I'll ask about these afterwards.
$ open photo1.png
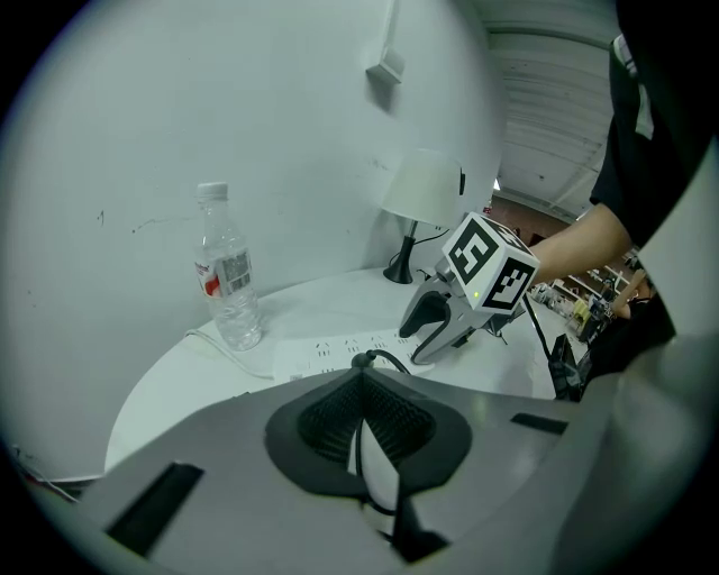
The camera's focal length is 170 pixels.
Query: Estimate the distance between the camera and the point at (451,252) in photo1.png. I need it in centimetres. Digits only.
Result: 17.8
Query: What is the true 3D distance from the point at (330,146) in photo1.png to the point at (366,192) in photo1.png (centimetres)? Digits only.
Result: 15.4
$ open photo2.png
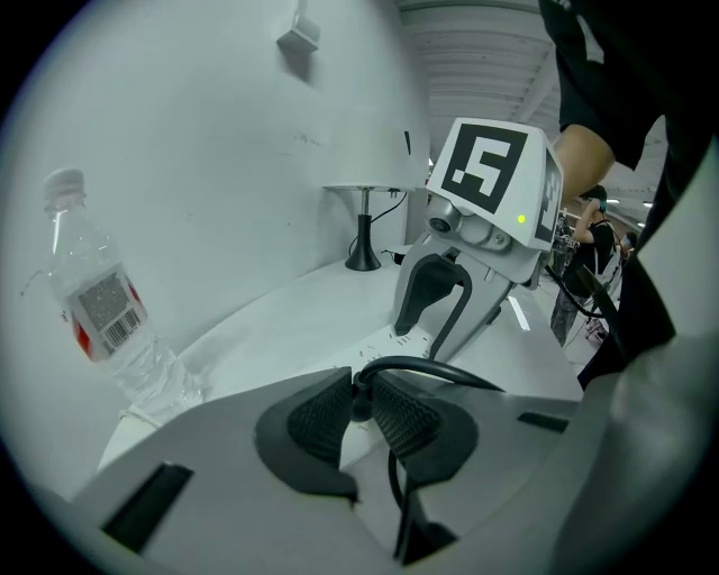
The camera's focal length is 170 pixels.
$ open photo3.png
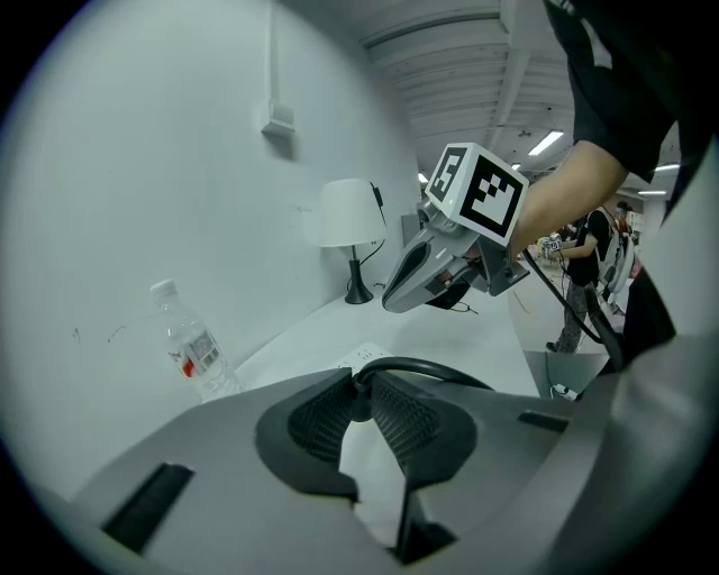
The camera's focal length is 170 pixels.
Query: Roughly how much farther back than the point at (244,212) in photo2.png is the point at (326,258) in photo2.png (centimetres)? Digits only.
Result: 22.5
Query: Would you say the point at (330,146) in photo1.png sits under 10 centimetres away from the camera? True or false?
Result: False.
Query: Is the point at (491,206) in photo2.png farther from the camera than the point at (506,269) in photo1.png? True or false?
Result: False.
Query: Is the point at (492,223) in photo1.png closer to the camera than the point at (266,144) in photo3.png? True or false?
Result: True.
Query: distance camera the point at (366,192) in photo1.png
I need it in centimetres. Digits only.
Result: 41.9
